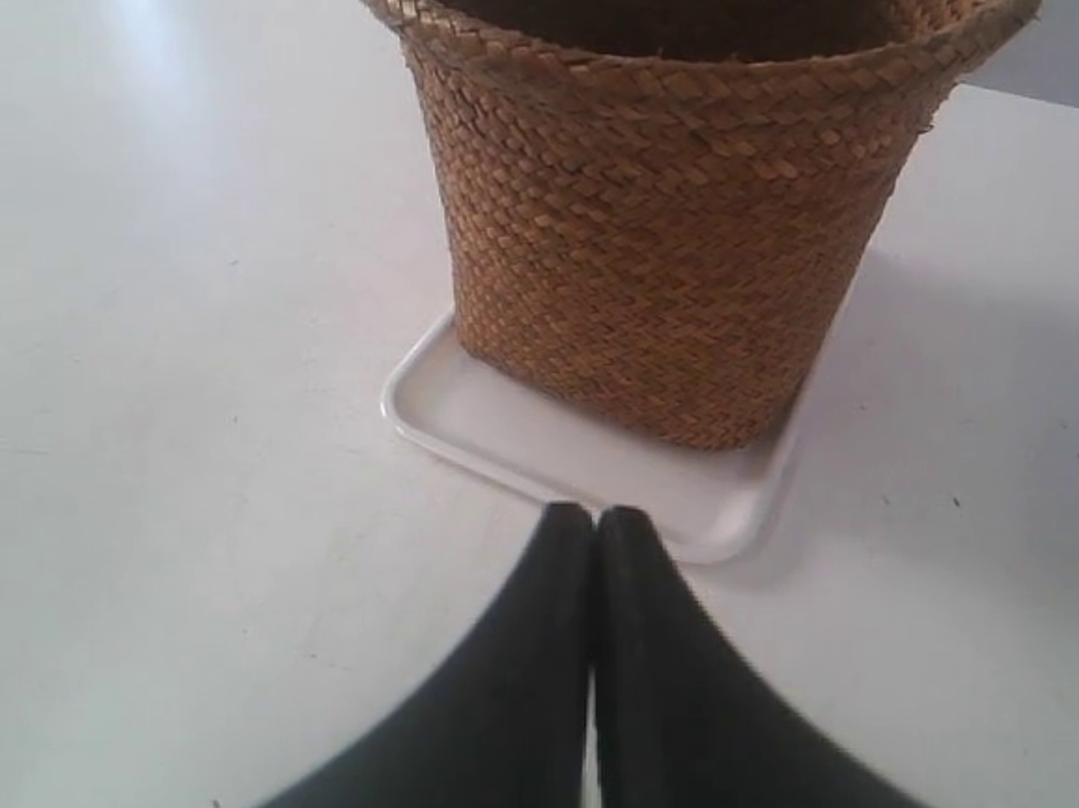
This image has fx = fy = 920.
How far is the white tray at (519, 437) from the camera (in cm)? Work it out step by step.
Actual size ~ 19.8 cm
Edge pixels: (387, 386), (775, 496)
Apparent size = sqrt((775 - 387)**2 + (496 - 386)**2) = 403 px
Distance from the camera = focal length * actual size / apparent size = 920 * 19.8 / 403 = 45.2 cm
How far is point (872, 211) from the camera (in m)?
0.351
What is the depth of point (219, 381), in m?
0.468
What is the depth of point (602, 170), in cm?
30.1
